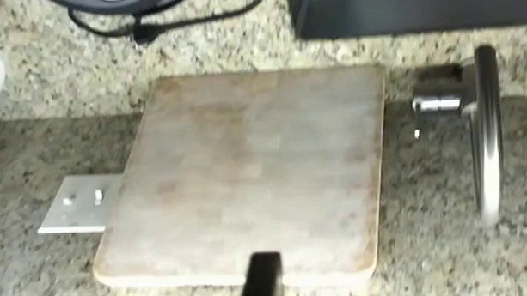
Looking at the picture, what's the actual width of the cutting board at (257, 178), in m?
0.383 metres
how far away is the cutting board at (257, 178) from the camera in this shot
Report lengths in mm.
893 millimetres
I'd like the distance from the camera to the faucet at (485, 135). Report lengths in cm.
65.1 centimetres
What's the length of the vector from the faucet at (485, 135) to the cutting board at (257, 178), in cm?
36.2 centimetres
